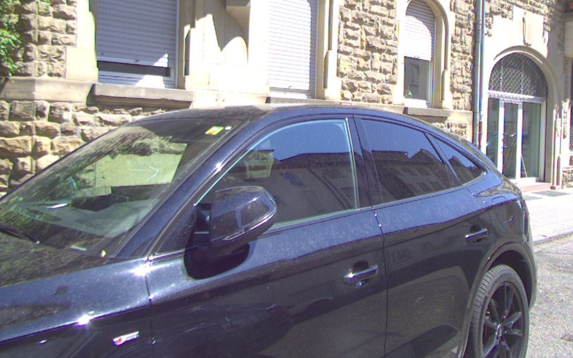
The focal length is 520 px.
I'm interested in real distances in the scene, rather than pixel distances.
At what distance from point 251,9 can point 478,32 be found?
591cm

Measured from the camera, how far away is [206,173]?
3.56 meters

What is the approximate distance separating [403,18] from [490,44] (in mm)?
3149

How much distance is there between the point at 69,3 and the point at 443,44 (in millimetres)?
7213

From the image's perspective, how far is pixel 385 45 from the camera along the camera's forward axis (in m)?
8.80

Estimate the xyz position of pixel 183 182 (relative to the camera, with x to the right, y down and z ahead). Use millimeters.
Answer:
(-674, 19, 3443)

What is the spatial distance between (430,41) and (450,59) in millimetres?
531

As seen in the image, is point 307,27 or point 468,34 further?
point 468,34

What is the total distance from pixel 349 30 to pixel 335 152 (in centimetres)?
619

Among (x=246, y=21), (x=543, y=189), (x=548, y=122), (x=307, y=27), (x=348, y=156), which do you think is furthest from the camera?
(x=548, y=122)

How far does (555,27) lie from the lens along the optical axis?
516 inches

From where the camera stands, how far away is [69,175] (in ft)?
8.95

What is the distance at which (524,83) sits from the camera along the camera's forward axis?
1276 centimetres

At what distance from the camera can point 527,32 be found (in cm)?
1203

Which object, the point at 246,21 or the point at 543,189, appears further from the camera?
the point at 543,189

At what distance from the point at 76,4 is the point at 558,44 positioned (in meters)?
12.2

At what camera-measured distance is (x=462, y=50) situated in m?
10.4

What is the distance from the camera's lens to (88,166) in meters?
2.76

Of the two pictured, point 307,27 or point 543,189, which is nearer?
point 307,27

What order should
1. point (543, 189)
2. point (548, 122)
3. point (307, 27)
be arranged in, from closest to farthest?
1. point (307, 27)
2. point (543, 189)
3. point (548, 122)

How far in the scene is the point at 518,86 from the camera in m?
15.0

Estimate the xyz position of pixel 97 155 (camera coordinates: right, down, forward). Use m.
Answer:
(-0.86, -0.11, 2.39)

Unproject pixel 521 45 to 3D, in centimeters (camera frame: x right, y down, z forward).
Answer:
(549, -301, 1214)
